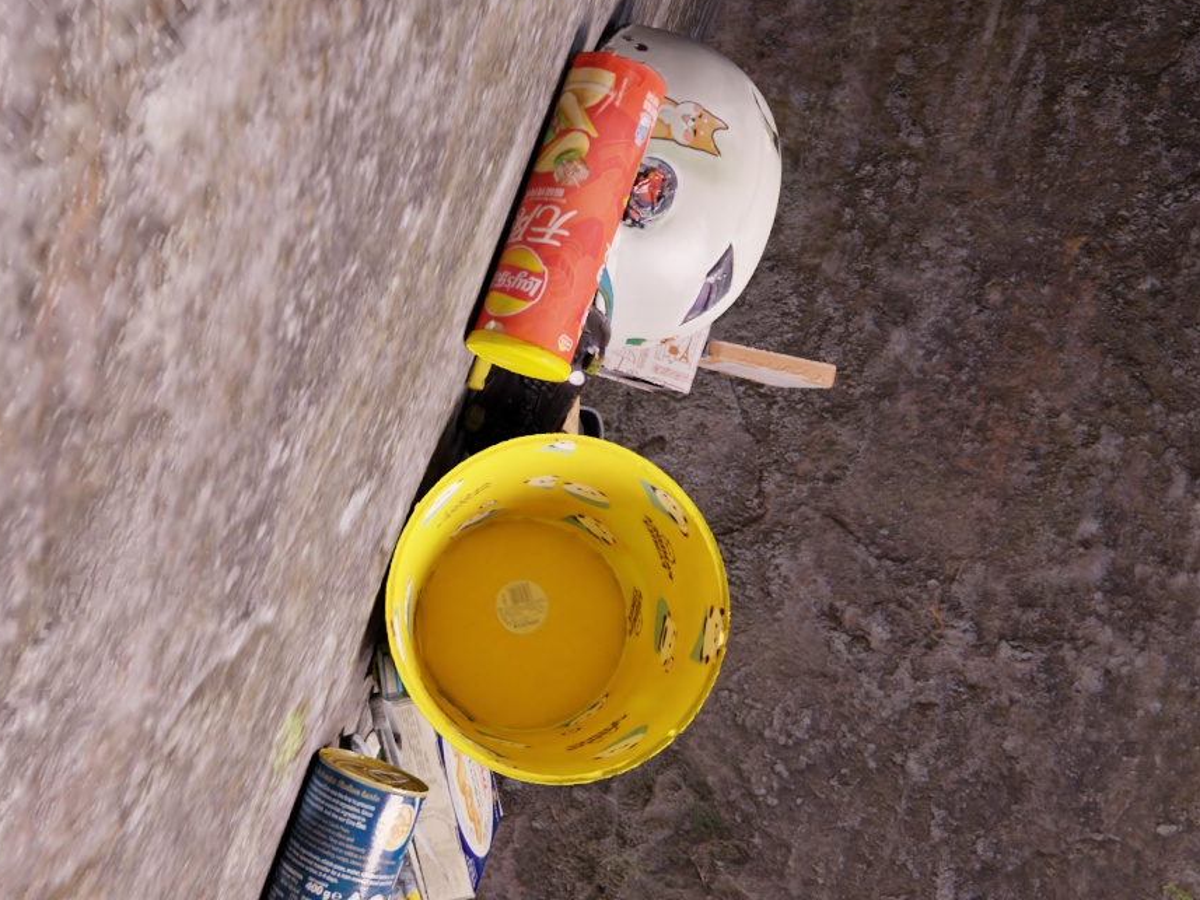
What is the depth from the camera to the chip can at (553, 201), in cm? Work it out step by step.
Opposite edges: (593, 52), (481, 388)
Physical size across the view ≈ 23.5 cm
Size in pixels = √((593 - 481)² + (388 - 52)²) = 354 px
Focal length ≈ 1280 px
Depth = focal length · physical size / size in pixels = 1280 · 23.5 / 354 = 85.0 cm
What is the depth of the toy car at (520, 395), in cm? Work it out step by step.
Opposite edges: (458, 428), (609, 340)
Physical size across the view ≈ 12.8 cm
Size in pixels = √((609 - 458)² + (428 - 340)²) = 175 px
Depth = focal length · physical size / size in pixels = 1280 · 12.8 / 175 = 93.6 cm
